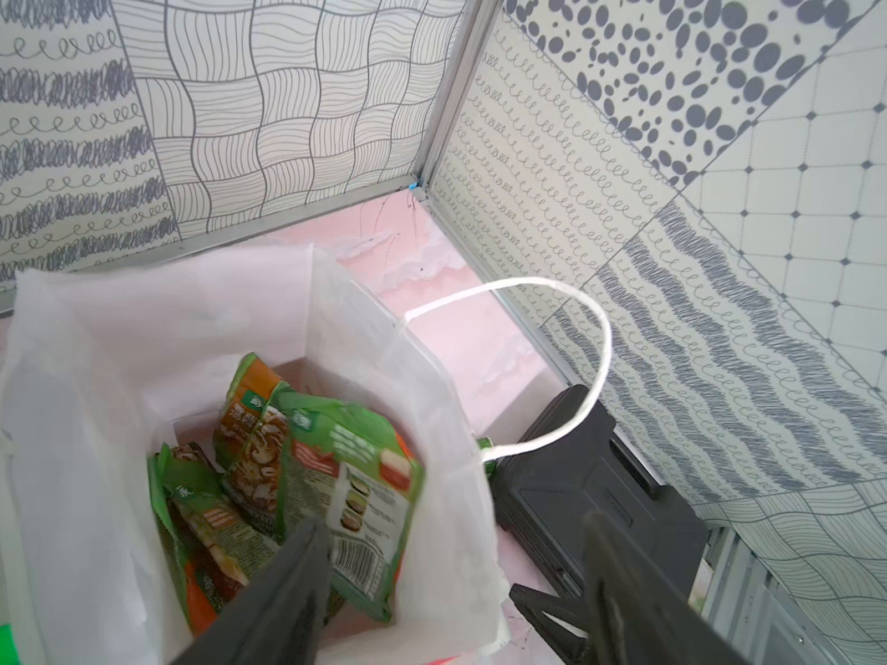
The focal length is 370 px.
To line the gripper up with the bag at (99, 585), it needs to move 140 mm left.
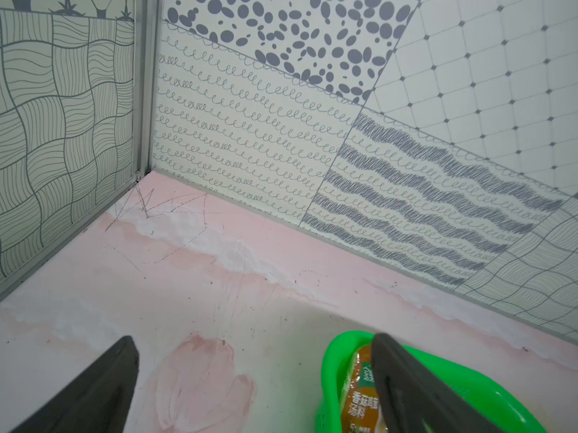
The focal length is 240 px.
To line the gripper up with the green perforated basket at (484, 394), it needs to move 268 mm right.
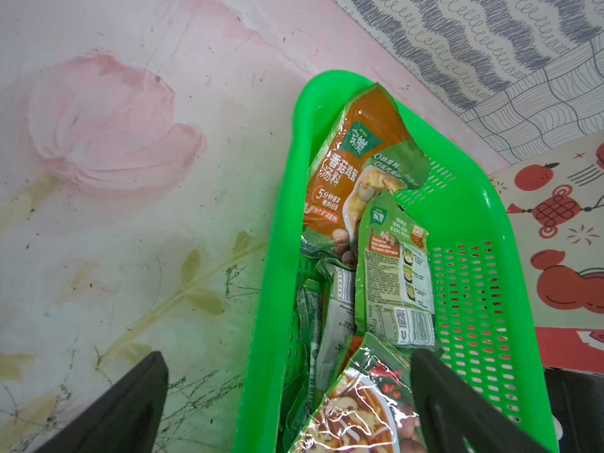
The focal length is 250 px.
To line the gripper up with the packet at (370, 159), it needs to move 78 mm right.
